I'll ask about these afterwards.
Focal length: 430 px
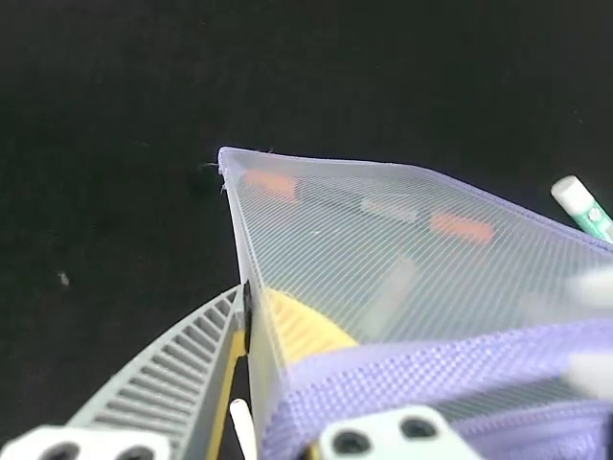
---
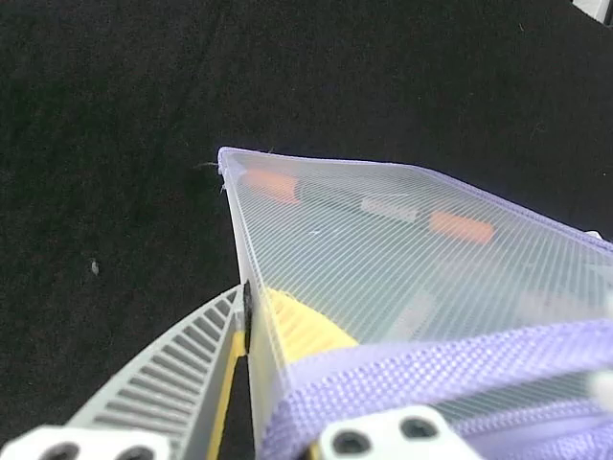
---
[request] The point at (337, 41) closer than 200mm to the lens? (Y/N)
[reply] N
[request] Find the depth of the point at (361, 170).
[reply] 304mm
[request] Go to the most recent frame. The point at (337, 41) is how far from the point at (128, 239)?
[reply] 187mm
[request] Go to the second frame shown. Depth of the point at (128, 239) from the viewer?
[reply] 269mm
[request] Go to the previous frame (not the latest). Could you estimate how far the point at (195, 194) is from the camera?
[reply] 286mm
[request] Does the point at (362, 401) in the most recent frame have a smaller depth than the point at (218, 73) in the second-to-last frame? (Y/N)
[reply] Y
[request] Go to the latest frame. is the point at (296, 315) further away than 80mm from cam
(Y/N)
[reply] Y
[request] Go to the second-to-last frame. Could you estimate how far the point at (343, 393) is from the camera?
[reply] 84mm
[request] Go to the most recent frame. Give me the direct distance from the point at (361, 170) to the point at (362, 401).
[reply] 235mm
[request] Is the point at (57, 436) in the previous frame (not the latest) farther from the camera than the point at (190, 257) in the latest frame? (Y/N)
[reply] N
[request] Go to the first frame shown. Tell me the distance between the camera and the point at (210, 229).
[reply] 287mm
